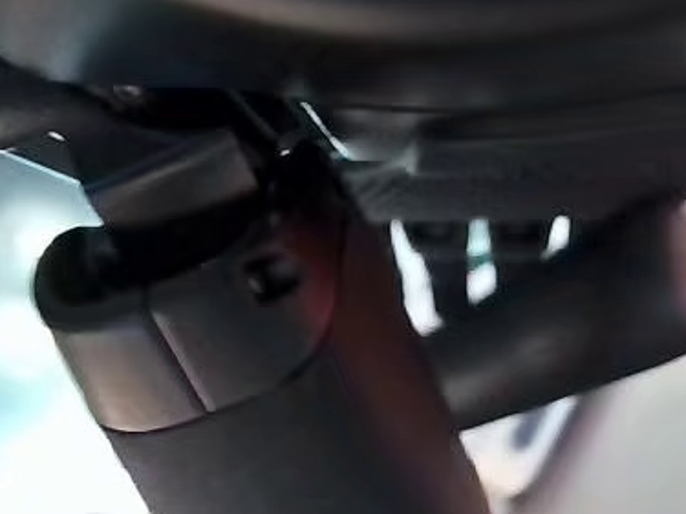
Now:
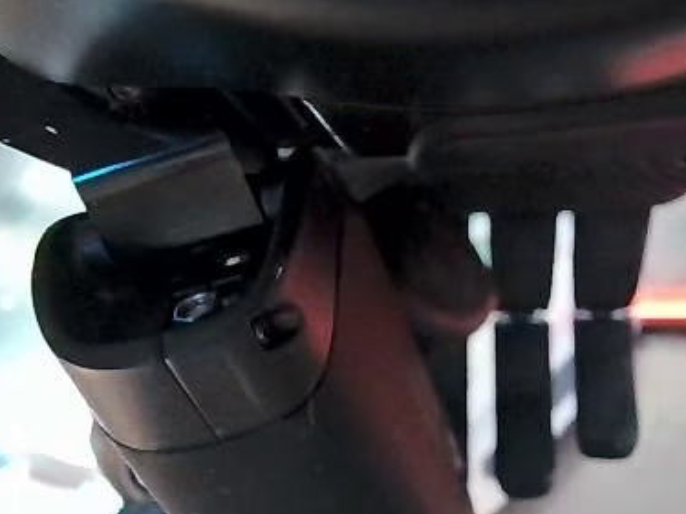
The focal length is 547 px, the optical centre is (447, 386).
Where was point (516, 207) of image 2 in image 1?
on the gripper
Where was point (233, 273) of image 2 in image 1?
on the gripper
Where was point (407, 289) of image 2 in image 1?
moved
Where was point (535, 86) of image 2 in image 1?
on the gripper
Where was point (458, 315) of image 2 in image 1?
moved
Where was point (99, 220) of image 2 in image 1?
on the gripper
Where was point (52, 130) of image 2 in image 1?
on the gripper
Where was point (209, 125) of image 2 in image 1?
on the gripper
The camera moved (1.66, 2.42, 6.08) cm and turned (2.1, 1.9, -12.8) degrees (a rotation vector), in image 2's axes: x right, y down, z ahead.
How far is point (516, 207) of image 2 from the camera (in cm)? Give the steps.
In image 1: it moves with the camera, so can't triangulate
Depth ≈ 7.3 cm
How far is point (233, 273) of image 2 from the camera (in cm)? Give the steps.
In image 1: it moves with the camera, so can't triangulate
Depth ≈ 5.9 cm
